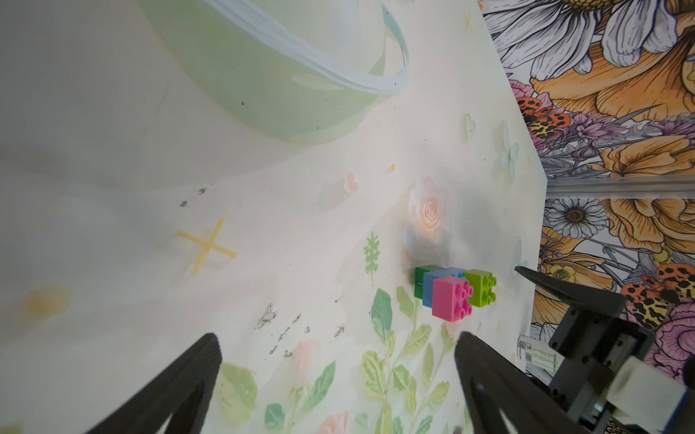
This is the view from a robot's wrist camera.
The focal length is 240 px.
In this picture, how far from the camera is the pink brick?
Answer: 226 mm
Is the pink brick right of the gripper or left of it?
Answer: Right
